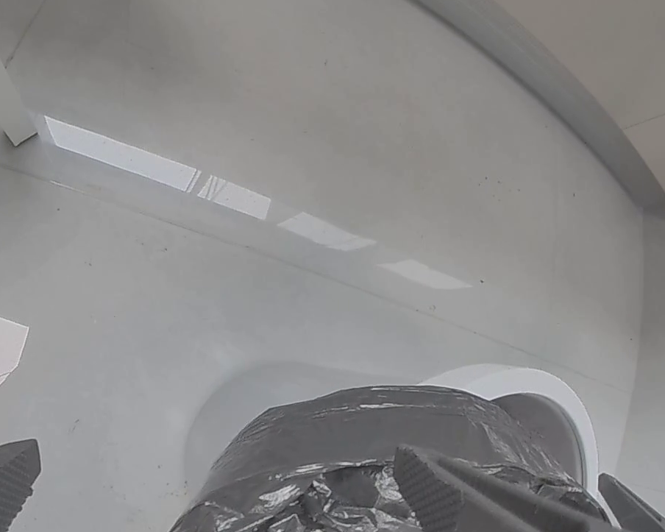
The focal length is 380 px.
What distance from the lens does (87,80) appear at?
0.946ft

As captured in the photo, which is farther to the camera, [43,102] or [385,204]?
[385,204]

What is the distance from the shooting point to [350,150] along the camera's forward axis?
431mm

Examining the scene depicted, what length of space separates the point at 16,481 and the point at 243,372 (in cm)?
28.4

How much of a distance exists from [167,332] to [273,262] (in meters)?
0.122

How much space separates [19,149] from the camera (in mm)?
251

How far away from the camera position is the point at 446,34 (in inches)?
22.12

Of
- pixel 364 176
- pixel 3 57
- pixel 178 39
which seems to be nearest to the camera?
pixel 3 57

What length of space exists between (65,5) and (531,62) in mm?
683

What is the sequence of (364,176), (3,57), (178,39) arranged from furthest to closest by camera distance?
(364,176) → (178,39) → (3,57)

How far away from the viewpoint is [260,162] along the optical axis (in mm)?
372

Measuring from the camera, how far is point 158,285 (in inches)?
12.15

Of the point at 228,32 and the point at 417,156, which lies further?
the point at 417,156

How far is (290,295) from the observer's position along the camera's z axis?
14.76 inches

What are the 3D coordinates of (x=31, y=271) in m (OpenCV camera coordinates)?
(-0.249, 0.005, 0.250)

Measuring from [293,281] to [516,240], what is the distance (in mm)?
375

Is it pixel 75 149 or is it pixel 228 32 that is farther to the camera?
pixel 228 32

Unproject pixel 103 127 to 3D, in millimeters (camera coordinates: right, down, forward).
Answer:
(-204, -132, 294)

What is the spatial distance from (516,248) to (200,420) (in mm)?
497

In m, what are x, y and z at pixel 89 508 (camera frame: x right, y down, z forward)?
(-0.200, 0.222, 0.253)

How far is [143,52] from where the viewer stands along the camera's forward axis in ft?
1.047

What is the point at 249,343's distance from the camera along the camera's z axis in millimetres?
347

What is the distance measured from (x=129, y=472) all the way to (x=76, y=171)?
0.280m
